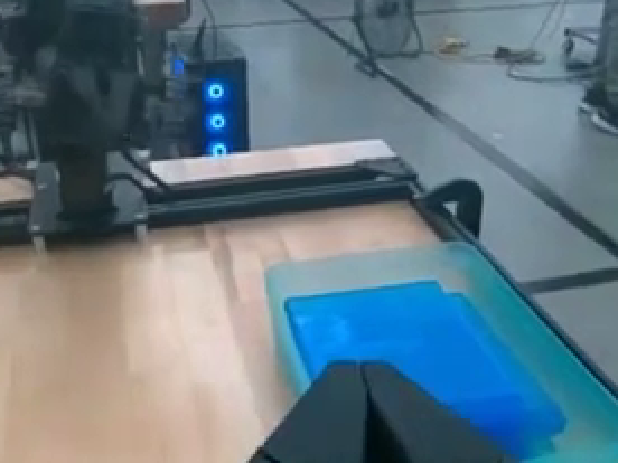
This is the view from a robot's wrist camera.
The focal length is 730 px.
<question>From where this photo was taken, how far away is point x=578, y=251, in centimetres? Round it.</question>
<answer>About 259 cm</answer>
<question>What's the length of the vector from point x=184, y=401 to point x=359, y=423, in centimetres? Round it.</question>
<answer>About 49 cm</answer>
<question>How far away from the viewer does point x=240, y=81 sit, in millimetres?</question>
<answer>About 2993 mm</answer>
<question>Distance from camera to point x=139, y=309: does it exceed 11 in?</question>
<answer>Yep</answer>
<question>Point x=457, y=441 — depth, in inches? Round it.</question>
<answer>About 3 in</answer>
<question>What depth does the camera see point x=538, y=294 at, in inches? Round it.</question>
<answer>About 93 in</answer>
